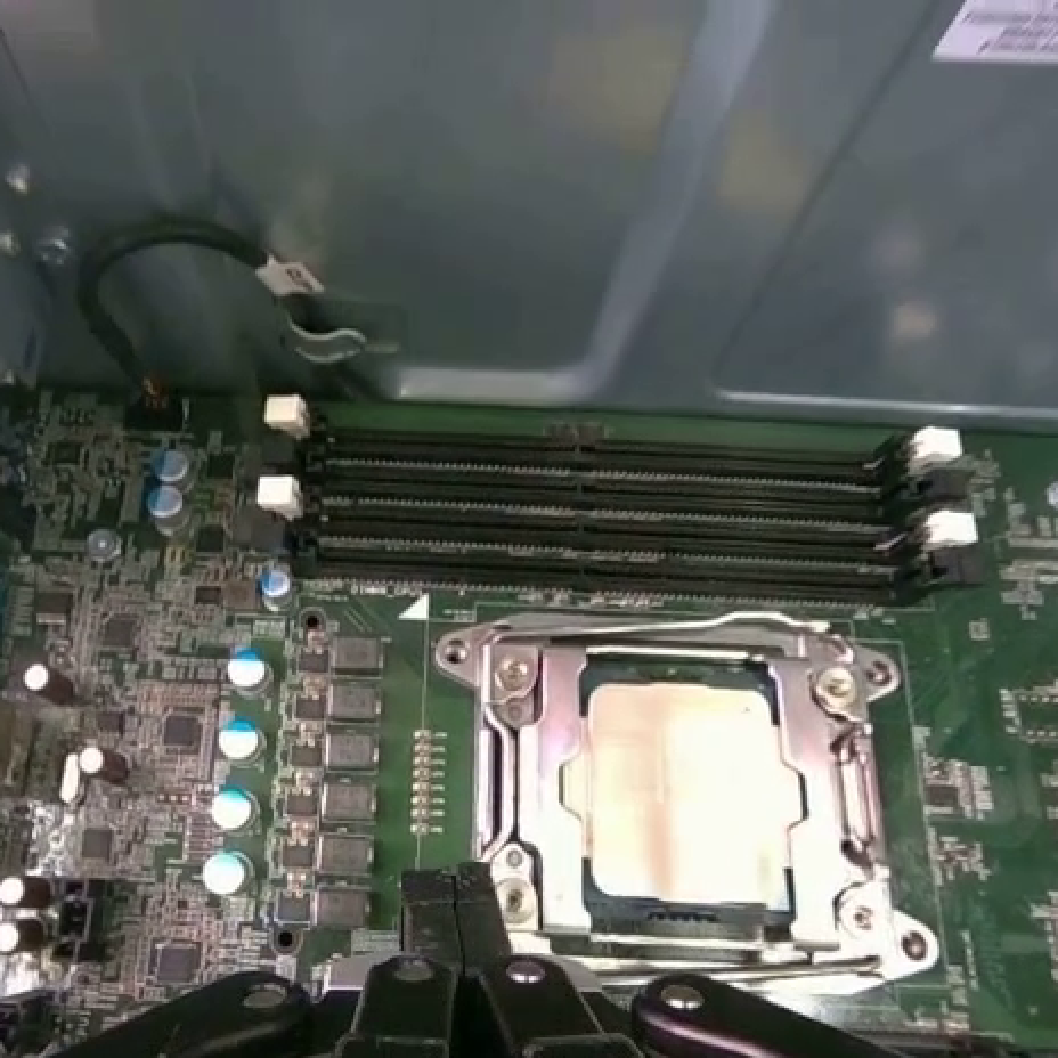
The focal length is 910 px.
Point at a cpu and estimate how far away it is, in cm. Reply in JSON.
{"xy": [676, 787], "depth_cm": 18.3}
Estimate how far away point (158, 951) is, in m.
0.179
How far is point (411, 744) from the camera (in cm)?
19.3
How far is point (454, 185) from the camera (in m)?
0.160
